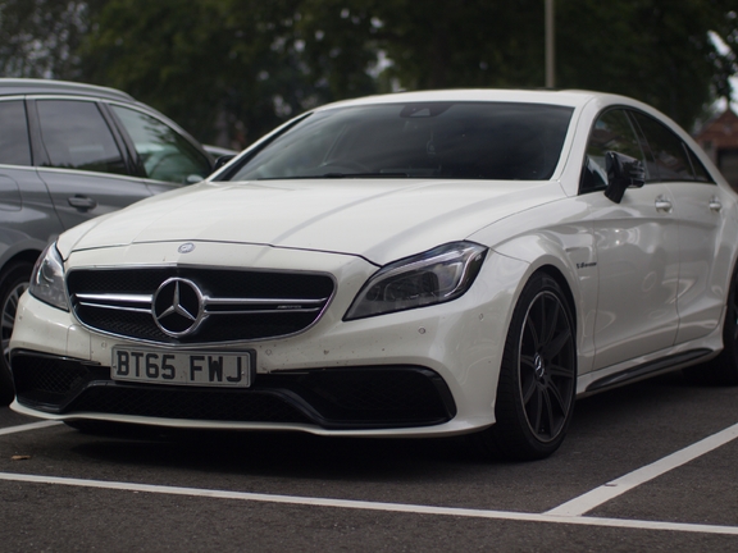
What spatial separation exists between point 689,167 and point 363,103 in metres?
1.96

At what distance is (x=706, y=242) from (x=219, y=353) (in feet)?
11.0

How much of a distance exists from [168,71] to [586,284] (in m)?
28.3

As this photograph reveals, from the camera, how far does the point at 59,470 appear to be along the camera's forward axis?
474 cm

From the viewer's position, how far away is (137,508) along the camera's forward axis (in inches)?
161

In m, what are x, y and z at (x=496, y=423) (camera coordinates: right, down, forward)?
(0.46, 0.53, 4.74)

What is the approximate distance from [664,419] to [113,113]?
12.4 feet

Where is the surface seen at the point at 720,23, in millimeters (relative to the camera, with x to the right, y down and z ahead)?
(7875, -5666, 29423)

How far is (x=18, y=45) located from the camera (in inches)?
2148

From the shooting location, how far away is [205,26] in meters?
32.1

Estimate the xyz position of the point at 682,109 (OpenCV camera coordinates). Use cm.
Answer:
(848, -453, 3558)

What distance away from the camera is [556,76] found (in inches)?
1285

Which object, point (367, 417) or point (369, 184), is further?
point (369, 184)

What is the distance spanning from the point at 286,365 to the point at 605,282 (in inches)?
68.2

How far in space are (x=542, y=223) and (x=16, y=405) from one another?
217cm

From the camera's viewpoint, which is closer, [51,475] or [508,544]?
[508,544]

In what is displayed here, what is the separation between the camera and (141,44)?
33.8 m

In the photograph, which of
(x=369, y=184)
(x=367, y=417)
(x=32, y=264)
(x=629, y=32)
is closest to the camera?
(x=367, y=417)

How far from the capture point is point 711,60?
3049cm

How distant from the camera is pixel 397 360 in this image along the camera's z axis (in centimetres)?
440

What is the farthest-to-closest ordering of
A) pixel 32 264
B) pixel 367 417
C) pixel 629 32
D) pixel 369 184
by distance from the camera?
pixel 629 32 → pixel 32 264 → pixel 369 184 → pixel 367 417

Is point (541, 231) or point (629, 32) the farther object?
point (629, 32)

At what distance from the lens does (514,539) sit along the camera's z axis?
145 inches
